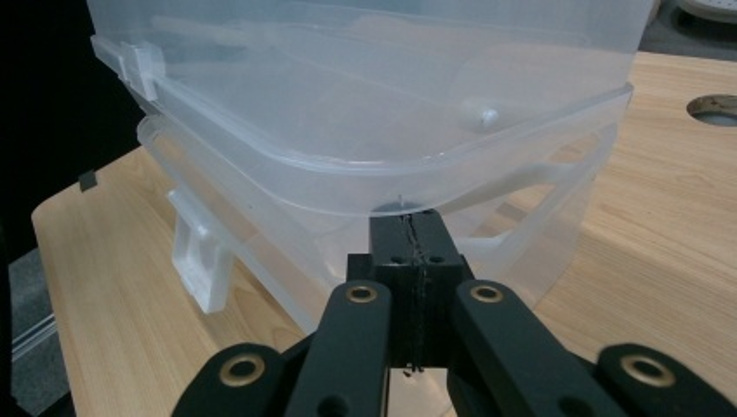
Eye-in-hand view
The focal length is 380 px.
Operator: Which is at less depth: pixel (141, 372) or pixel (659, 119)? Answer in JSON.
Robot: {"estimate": "pixel (141, 372)"}
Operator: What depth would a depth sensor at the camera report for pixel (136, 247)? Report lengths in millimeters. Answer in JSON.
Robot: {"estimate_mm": 368}
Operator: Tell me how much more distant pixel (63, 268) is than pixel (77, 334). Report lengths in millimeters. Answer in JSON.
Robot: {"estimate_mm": 67}
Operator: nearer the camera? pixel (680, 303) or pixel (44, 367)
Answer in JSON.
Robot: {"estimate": "pixel (680, 303)"}
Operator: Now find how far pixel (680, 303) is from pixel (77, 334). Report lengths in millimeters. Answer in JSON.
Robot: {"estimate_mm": 427}
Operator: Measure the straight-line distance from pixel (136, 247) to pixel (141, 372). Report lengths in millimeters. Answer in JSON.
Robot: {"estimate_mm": 146}
